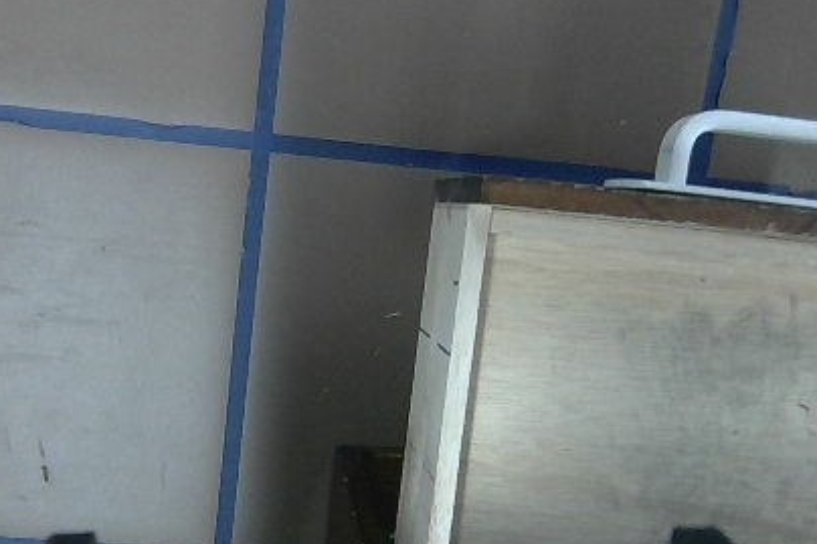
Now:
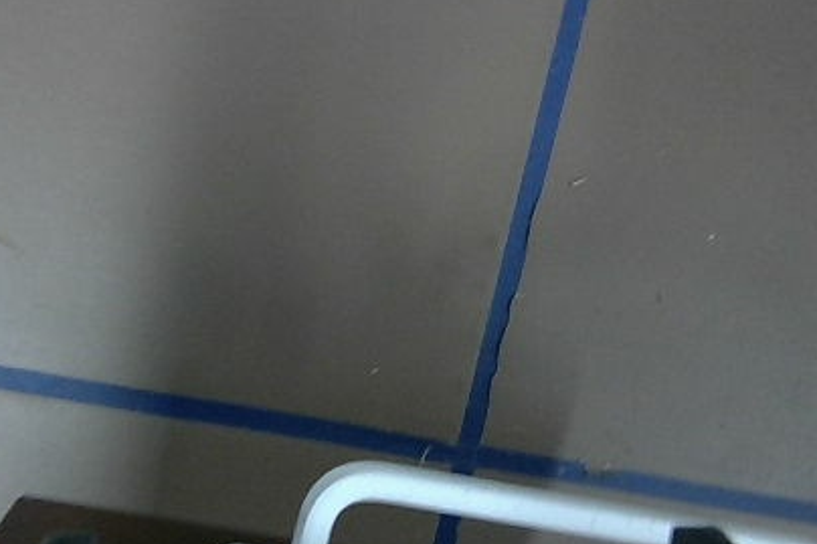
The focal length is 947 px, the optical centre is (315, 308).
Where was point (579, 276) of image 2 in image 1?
[778, 32]
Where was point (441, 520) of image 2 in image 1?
hidden
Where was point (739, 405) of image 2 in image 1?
out of view
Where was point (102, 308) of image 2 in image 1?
[411, 88]
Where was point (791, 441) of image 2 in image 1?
out of view
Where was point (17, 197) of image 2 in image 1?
[343, 4]
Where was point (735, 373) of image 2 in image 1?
out of view
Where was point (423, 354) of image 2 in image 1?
[659, 106]
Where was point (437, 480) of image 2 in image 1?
[760, 111]
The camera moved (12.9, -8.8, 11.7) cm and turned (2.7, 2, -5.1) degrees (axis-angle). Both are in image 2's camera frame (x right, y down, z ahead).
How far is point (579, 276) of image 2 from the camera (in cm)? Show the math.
Same point in image 1: (778, 32)
Lens distortion: small
Corrected for the turn = (778, 32) rotated by (-2.7, -2, 5.1) degrees = (753, 123)
Disparity in x = 753 - 579 = 174 px
Pixels from centre = 753 - 315 = 438 px
Depth = (focal length × move right - pixels from centre × move ahead) / disparity = (947 × 12.9 - 438 × 11.7) / 174 = (12216.3 - 5124.6) / 174 = 7091.7 / 174 = 40.8 cm
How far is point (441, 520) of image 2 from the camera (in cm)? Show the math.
Same point in image 1: hidden, so can't triangulate
Estimated depth ≈ 41.4 cm
